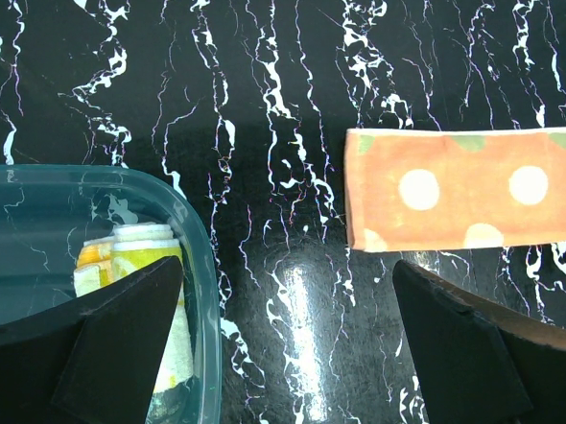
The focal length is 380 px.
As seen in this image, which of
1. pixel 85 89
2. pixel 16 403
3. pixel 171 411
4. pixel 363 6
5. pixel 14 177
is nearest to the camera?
pixel 16 403

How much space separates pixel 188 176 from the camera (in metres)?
0.362

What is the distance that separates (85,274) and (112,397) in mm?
247

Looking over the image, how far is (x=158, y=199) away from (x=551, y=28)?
0.514 m

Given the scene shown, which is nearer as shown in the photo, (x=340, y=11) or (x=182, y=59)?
(x=182, y=59)

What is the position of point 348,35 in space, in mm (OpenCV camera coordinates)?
(72, -194, 412)

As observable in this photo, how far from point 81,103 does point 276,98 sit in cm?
18.7

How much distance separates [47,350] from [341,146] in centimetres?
35.3

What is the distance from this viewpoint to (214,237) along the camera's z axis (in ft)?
1.176

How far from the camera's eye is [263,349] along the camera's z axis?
1.153 ft

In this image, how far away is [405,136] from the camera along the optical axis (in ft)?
1.303

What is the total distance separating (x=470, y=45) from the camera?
437 millimetres

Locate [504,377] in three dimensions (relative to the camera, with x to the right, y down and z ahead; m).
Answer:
(0.045, 0.034, 0.073)

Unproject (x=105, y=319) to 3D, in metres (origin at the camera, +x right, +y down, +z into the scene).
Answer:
(-0.043, 0.026, 0.090)

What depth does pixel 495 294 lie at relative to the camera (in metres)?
0.399

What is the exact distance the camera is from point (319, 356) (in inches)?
14.14

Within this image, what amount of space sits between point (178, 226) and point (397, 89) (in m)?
0.284

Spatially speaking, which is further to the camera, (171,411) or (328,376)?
(328,376)

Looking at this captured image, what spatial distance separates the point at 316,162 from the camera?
385 millimetres

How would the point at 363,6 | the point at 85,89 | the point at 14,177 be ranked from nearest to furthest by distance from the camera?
the point at 14,177 < the point at 85,89 < the point at 363,6

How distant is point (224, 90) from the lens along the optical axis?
1.246ft

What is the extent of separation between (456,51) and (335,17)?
5.84 inches

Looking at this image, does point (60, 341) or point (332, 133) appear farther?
point (332, 133)
